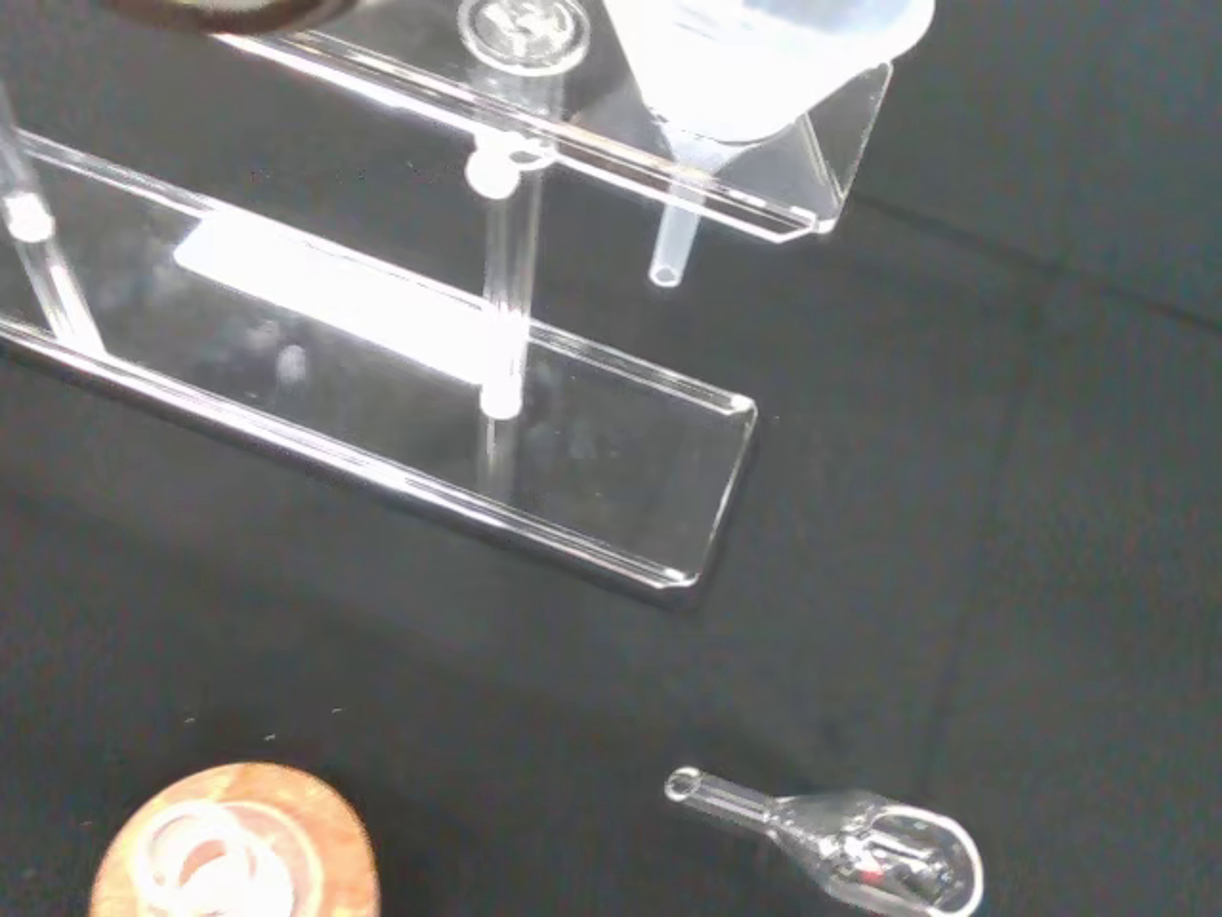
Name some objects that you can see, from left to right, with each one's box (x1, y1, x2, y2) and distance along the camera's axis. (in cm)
clear acrylic rack: [0, 0, 892, 590]; 48.0 cm
round wooden disc: [90, 762, 380, 917]; 35.2 cm
white plastic ring: [132, 802, 294, 917]; 32.4 cm
small glass funnel: [664, 768, 983, 917]; 39.8 cm

